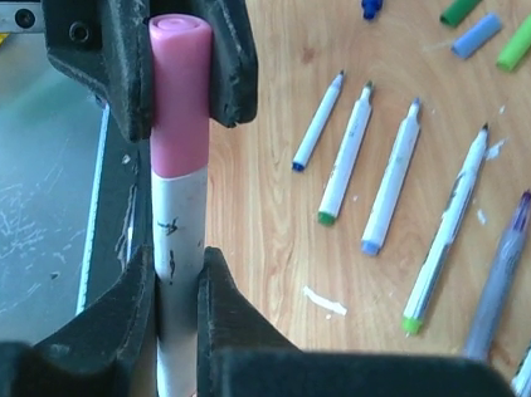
wondering how long the pink cap seen at (x=180, y=35) is
[millimeters]
Approximately 31 mm.

Need depth of the pink cap seen at (x=180, y=35) from the camera. [millimeters]
Estimated at 85 mm.

Compute the norm of the vector from the pink cap seen at (x=180, y=35) to the pen seen at (x=514, y=239). [millimeters]
They're about 247 mm apart.

What is the distance between the camera and the pen seen at (x=514, y=239)? [millimeters]
The camera is 257 mm from the pen seen at (x=514, y=239).

